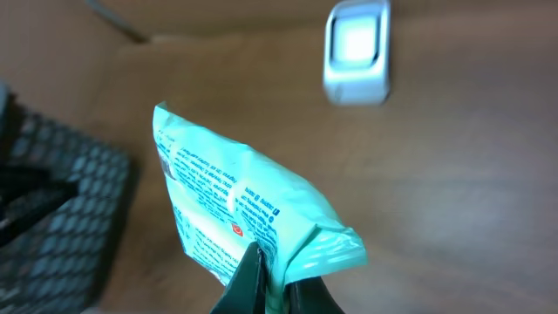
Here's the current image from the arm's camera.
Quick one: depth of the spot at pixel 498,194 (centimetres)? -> 33.4 cm.
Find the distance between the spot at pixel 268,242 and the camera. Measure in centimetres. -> 8.4 cm.
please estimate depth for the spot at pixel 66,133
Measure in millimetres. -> 489 mm.
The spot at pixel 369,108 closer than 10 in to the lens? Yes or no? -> No.
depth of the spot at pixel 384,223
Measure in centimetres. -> 38.3 cm.
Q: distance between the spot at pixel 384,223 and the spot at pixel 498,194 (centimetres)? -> 13.6 cm.
